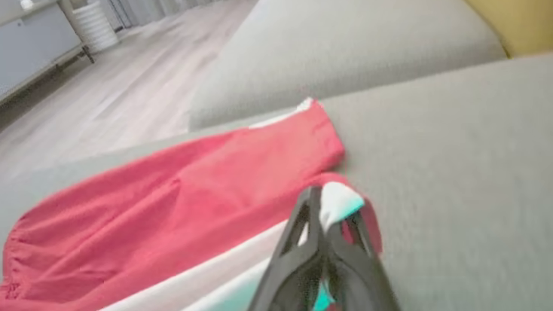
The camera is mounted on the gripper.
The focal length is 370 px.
Measured from the camera, point (x=17, y=102) sits behind point (x=334, y=111) by 237.9 centimetres.
Point (x=167, y=83) sits 204.8 centimetres from the camera.
Relative to the camera, point (x=282, y=102) sits at a depth of 62.4 centimetres.
In this image, point (x=330, y=96) is behind point (x=417, y=132) by roughly 28.0 centimetres.
Looking through the camera, point (x=65, y=286) is about 26.2 centimetres away.
The estimated distance from point (x=282, y=102) to point (x=417, y=132) is 32.6 centimetres.
